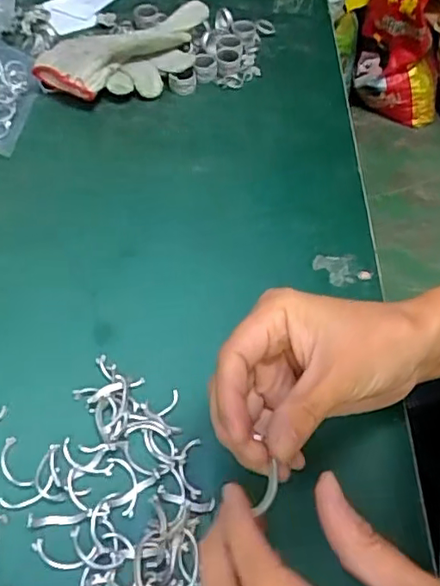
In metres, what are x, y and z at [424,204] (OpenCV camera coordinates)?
(0.562, -0.244, 1.537)

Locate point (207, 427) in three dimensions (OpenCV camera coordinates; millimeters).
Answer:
(-7, 85, 366)

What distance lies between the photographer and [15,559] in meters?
0.322

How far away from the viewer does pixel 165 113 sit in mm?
560

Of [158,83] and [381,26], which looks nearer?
[158,83]

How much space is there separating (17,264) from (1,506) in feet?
0.601

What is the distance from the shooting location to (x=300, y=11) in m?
0.681

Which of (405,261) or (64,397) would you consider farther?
(405,261)

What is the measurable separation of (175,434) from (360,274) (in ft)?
0.630

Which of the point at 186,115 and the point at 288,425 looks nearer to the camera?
the point at 288,425

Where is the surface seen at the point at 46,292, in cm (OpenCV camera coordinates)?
(-13.0, -0.1, 43.0)

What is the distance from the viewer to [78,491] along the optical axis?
343 millimetres

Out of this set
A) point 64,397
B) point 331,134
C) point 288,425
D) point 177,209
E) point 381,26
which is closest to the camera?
point 288,425

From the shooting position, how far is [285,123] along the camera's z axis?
55.1 centimetres

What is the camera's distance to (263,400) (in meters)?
0.276

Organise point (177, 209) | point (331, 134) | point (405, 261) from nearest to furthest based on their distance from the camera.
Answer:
point (177, 209), point (331, 134), point (405, 261)

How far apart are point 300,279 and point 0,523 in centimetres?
26.0

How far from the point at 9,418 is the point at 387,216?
1260 mm

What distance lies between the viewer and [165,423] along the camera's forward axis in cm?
36.8

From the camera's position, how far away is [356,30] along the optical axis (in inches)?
63.69

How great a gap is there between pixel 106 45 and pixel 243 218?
24.5 centimetres

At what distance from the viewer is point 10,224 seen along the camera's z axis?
0.469 m

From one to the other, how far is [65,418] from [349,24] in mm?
1596
